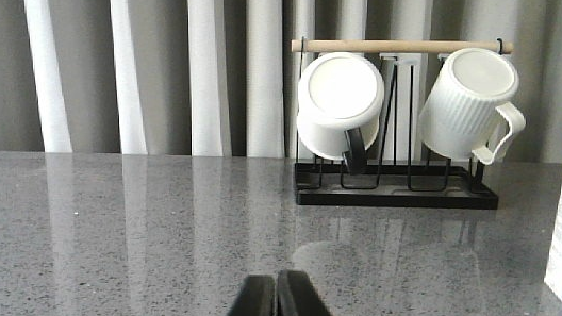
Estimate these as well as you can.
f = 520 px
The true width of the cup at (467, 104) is 0.096m.
